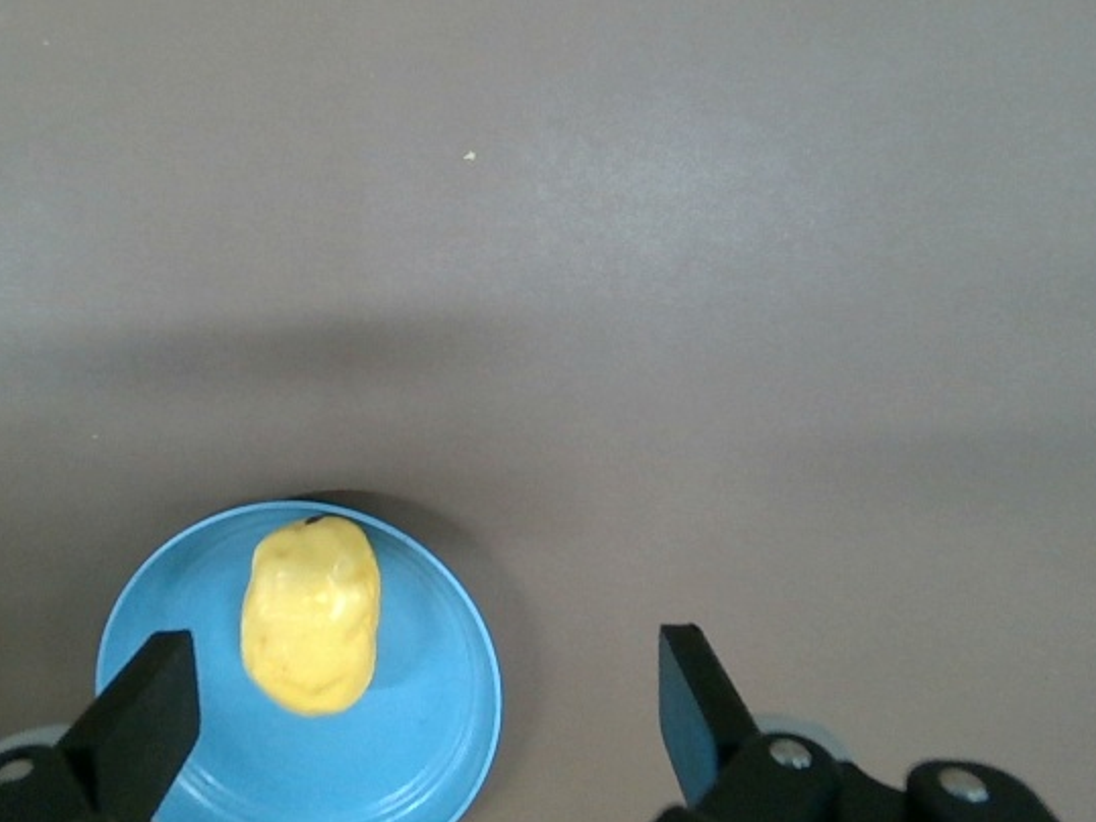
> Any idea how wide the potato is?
61 mm.
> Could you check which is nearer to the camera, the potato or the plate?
The potato.
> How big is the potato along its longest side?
89 mm.
